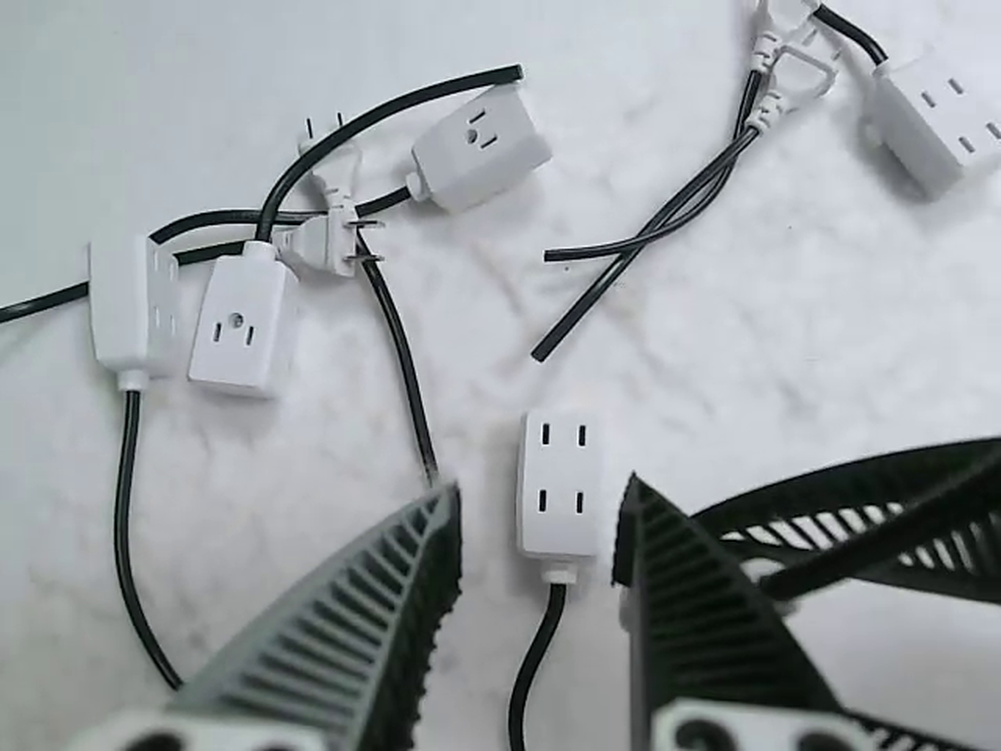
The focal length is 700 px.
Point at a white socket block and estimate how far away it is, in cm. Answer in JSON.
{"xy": [244, 337], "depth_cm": 25.1}
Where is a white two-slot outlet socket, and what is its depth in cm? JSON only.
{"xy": [560, 441], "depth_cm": 23.3}
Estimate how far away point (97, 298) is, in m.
0.25
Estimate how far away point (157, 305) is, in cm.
25.9
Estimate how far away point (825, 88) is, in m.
0.28
